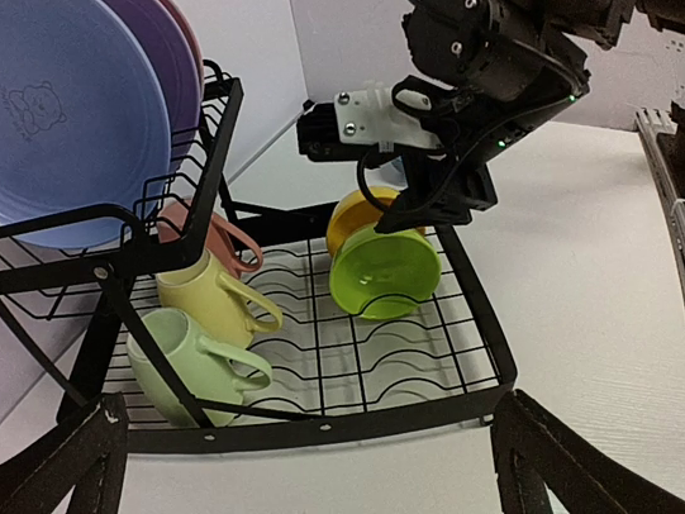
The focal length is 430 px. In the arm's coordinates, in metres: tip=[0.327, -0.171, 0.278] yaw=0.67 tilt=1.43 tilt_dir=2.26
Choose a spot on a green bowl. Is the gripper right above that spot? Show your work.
Green bowl: at (383, 276)
Spot straight below the gripper: below the picture
Offset right in the picture ≈ 0.033 m
Offset up in the picture ≈ 0.270 m
Picture right, in the arm's axes = (cos(yaw), sin(yaw)) = (cos(0.67), sin(0.67)) = (0.784, 0.621)
Picture up, in the arm's axes = (-sin(yaw), cos(yaw)) = (-0.621, 0.784)
Move = offset right · picture right + offset up · picture up = 0.033 · (0.784, 0.621) + 0.270 · (-0.621, 0.784) = (-0.142, 0.232) m
Target = tip + move = (0.327, -0.171) + (-0.142, 0.232) = (0.185, 0.061) m
Distance to move = √((-0.142)² + 0.232²) = 0.272 m
Lined up (within 0.02 m)? 0.272 ≥ 0.02, so no
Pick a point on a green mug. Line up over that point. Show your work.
Green mug: at (198, 356)
Spot straight below the gripper: below the picture
Offset right in the picture ≈ -0.121 m
Offset up in the picture ≈ 0.150 m
Picture right, in the arm's axes = (cos(yaw), sin(yaw)) = (cos(0.67), sin(0.67)) = (0.784, 0.621)
Picture up, in the arm's axes = (-sin(yaw), cos(yaw)) = (-0.621, 0.784)
Move = offset right · picture right + offset up · picture up = -0.121 · (0.784, 0.621) + 0.150 · (-0.621, 0.784) = (-0.188, 0.042) m
Target = tip + move = (0.327, -0.171) + (-0.188, 0.042) = (0.139, -0.129) m
Distance to move = √((-0.188)² + 0.042²) = 0.193 m
Lined up before the move (within 0.02 m)? 0.193 ≥ 0.02, so no
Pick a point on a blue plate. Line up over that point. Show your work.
Blue plate: at (42, 114)
Spot straight below the gripper: below the picture
Offset right in the picture ≈ -0.166 m
Offset up in the picture ≈ 0.181 m
Picture right, in the arm's axes = (cos(yaw), sin(yaw)) = (cos(0.67), sin(0.67)) = (0.784, 0.621)
Picture up, in the arm's axes = (-sin(yaw), cos(yaw)) = (-0.621, 0.784)
Move = offset right · picture right + offset up · picture up = -0.166 · (0.784, 0.621) + 0.181 · (-0.621, 0.784) = (-0.243, 0.039) m
Target = tip + move = (0.327, -0.171) + (-0.243, 0.039) = (0.084, -0.132) m
Distance to move = √((-0.243)² + 0.039²) = 0.246 m
Lined up before the move (within 0.02 m)? 0.246 ≥ 0.02, so no
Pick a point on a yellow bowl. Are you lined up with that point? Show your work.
Yellow bowl: at (355, 213)
Spot straight below the gripper: below the picture
Offset right in the picture ≈ 0.015 m
Offset up in the picture ≈ 0.325 m
Picture right, in the arm's axes = (cos(yaw), sin(yaw)) = (cos(0.67), sin(0.67)) = (0.784, 0.621)
Picture up, in the arm's axes = (-sin(yaw), cos(yaw)) = (-0.621, 0.784)
Move = offset right · picture right + offset up · picture up = 0.015 · (0.784, 0.621) + 0.325 · (-0.621, 0.784) = (-0.190, 0.264) m
Target = tip + move = (0.327, -0.171) + (-0.190, 0.264) = (0.137, 0.093) m
Distance to move = √((-0.190)² + 0.264²) = 0.325 m
Lined up (within 0.02 m)? 0.325 ≥ 0.02, so no
